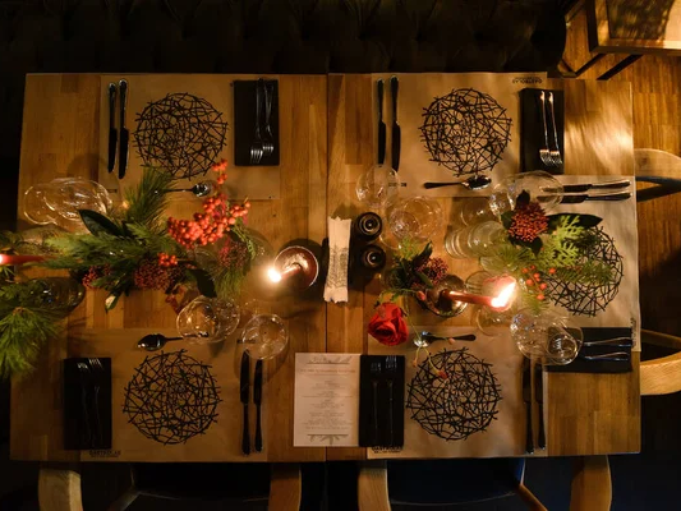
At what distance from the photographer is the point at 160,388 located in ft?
4.72

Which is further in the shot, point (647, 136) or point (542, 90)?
point (647, 136)

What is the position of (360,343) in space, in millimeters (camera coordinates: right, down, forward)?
(66, 281, 1465)

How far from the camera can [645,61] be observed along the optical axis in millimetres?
2547

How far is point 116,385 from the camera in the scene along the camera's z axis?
1433 mm

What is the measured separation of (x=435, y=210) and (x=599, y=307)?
0.65 m

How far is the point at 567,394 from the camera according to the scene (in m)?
1.51

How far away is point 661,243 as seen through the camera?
2554 millimetres

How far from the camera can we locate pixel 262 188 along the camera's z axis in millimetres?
1471

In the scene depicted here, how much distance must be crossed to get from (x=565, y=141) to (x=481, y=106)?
12.3 inches

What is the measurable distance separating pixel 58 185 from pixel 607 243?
175cm

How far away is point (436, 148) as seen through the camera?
150 centimetres

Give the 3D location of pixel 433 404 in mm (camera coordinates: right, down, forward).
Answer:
(301, 480, 1472)

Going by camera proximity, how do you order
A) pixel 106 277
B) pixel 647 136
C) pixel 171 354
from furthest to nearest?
pixel 647 136 > pixel 171 354 > pixel 106 277

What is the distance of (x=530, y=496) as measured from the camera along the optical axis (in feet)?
5.69

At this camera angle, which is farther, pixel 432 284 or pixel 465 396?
pixel 465 396

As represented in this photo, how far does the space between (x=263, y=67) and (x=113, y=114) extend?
62 cm

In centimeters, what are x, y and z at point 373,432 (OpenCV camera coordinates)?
(10, 56, 144)

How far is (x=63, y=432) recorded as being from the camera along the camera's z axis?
4.72 feet

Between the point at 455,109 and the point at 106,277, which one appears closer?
the point at 106,277

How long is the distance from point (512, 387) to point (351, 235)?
0.72 m

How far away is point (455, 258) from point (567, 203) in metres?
0.42

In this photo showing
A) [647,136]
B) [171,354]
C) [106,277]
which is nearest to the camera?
[106,277]
